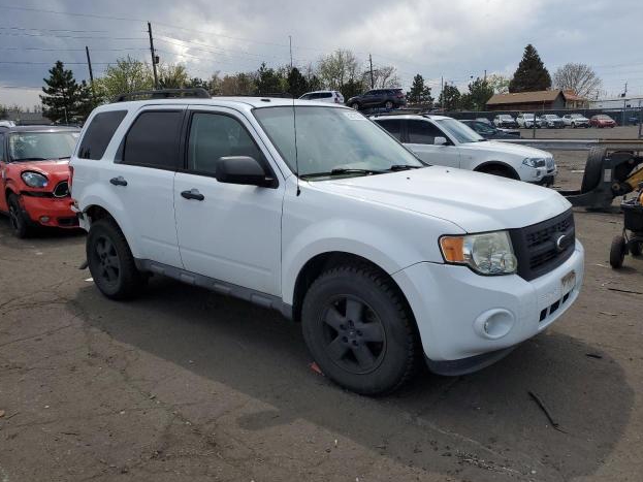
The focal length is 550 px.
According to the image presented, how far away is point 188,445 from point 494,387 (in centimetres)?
200

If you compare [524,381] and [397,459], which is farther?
[524,381]

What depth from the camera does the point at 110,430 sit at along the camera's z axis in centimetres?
323

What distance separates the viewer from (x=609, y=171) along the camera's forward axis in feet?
29.5

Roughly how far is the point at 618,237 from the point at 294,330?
13.6ft

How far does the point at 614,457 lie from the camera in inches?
113

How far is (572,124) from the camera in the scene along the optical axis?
35.4 metres

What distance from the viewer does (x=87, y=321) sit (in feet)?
16.6

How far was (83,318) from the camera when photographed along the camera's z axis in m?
5.12

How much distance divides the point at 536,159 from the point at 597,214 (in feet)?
4.96

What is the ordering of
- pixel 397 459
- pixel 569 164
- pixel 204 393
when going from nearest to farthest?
pixel 397 459 < pixel 204 393 < pixel 569 164

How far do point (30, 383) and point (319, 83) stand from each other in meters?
65.1

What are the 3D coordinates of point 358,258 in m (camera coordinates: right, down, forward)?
(0.23, 0.11, 3.41)

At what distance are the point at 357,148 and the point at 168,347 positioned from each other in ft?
7.24

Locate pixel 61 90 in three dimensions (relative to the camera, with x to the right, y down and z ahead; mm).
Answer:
(-28079, -16267, 59219)

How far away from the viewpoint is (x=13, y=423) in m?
3.35

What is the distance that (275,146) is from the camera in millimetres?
3918

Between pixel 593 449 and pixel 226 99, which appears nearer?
pixel 593 449

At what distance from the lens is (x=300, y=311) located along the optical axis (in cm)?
383

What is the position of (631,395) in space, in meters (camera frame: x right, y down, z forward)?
(1.98, 0.99, 3.49)

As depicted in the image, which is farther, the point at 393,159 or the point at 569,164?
the point at 569,164

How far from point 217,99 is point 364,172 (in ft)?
4.73

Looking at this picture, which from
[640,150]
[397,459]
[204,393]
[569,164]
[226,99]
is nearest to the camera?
[397,459]
